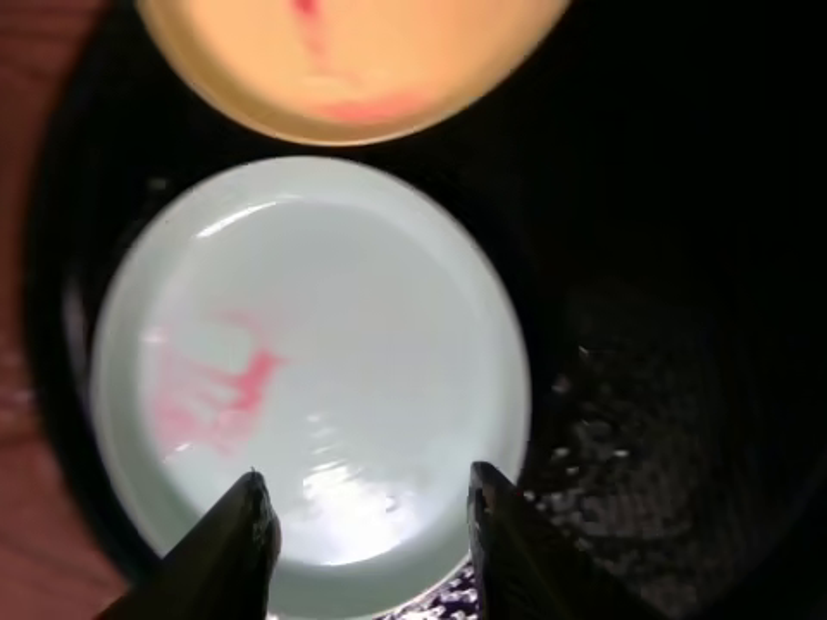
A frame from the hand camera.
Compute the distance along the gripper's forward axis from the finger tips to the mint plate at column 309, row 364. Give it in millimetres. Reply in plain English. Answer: In the gripper's forward direction, the gap from the tips to the mint plate at column 309, row 364 measures 134 millimetres.
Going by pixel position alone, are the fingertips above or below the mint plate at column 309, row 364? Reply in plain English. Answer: The fingertips appear below the mint plate at column 309, row 364 in the frame.
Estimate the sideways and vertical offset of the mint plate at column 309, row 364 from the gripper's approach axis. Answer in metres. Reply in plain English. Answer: The alignment correction needed for the mint plate at column 309, row 364 in the gripper frame is 0.020 metres to the left and 0.049 metres down.
